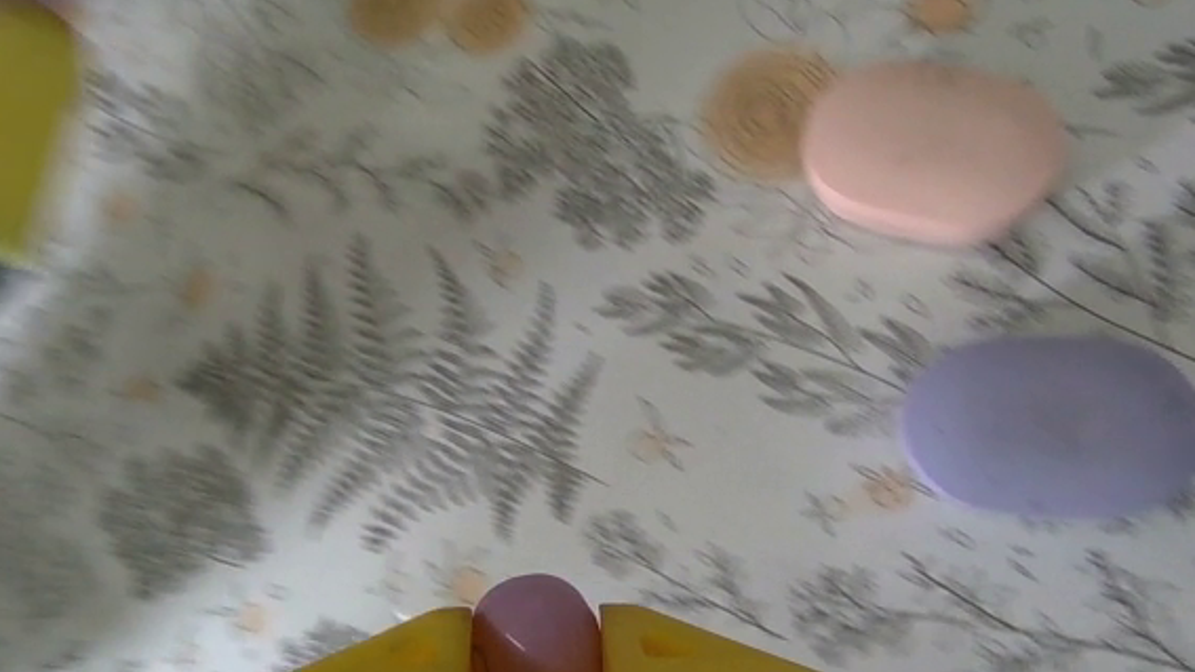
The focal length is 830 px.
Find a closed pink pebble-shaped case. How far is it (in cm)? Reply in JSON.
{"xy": [932, 148], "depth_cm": 19.9}
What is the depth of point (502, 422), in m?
0.253
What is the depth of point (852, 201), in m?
0.206
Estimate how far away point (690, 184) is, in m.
0.247
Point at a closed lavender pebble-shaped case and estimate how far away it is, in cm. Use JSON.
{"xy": [1052, 426], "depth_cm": 17.7}
